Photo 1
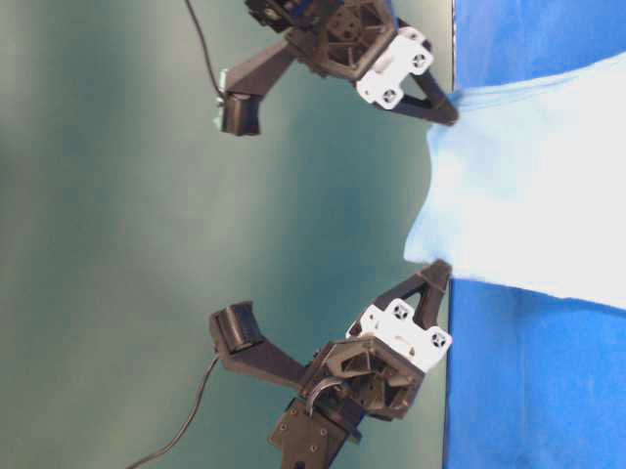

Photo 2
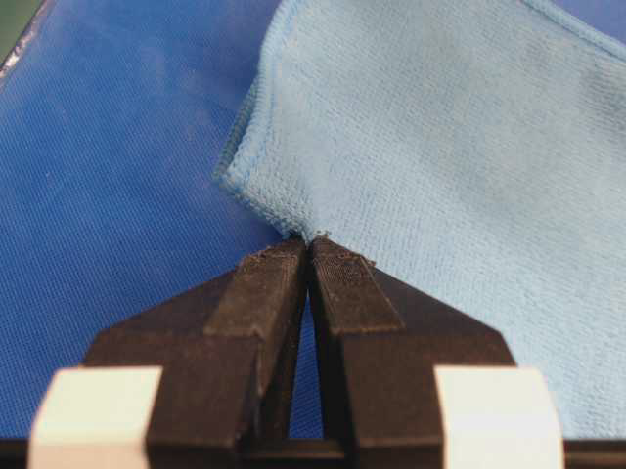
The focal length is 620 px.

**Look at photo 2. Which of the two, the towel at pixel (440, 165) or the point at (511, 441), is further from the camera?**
the towel at pixel (440, 165)

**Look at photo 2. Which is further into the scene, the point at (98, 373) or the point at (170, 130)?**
the point at (170, 130)

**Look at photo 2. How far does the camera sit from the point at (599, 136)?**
237 mm

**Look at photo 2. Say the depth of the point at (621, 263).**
217 mm

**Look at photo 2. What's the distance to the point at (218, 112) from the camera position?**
249 mm

